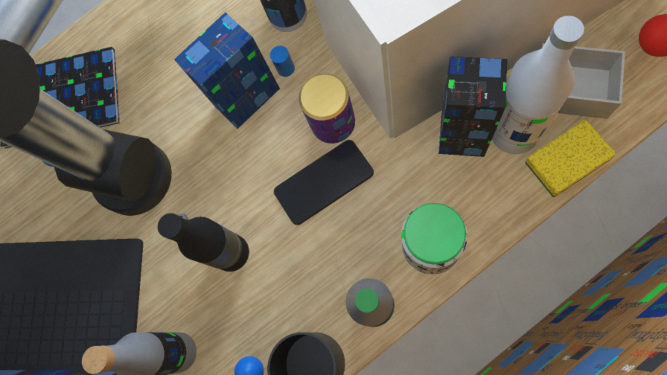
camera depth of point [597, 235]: 145.9 cm
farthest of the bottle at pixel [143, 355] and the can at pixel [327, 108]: The can
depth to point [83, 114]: 95.2 cm
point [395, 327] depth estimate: 80.1 cm
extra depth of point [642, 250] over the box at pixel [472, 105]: 59.2 cm
